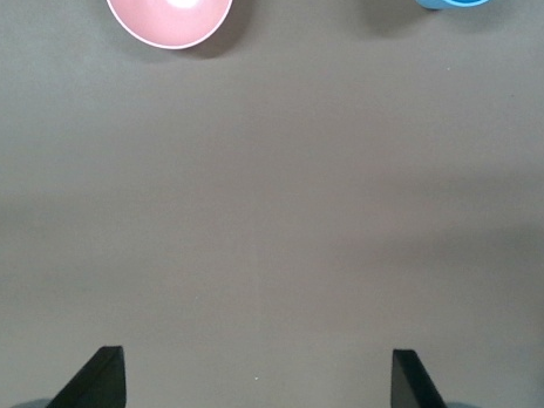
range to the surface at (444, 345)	61.0 centimeters
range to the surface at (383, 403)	63.8 centimeters
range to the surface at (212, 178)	56.8 centimeters
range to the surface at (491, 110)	52.9 centimeters
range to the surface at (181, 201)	57.8 centimeters
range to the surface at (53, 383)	65.6 centimeters
